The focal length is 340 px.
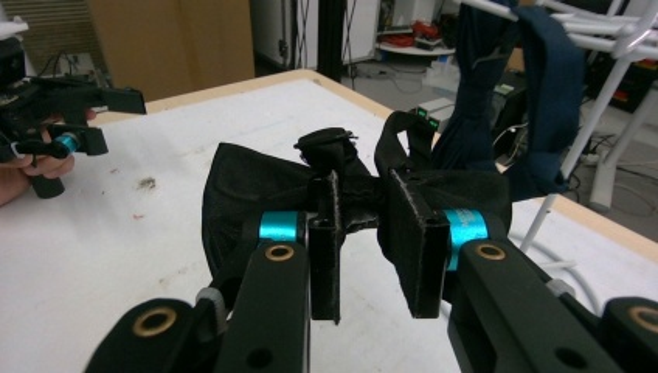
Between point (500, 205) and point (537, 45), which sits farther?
point (537, 45)

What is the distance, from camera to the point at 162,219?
1.090 feet

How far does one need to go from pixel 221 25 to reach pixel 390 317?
191.4 centimetres

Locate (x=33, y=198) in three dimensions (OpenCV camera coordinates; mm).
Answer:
(-310, 13, 350)

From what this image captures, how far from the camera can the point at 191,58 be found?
1793 mm

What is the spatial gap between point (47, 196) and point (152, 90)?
1644 millimetres

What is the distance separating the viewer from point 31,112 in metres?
0.30

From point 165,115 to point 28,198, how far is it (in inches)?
8.22

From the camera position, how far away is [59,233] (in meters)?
0.31

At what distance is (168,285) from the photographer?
27.4cm

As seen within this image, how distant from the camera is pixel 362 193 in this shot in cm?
9.8

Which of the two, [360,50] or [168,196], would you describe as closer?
[168,196]

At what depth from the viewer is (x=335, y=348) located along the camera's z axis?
9.41 inches

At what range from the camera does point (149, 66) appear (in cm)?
169.7

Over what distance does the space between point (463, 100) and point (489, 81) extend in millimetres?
18

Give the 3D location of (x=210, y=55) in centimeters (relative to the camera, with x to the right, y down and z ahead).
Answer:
(-65.2, -71.3, 184.0)

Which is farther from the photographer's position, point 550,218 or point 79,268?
point 550,218
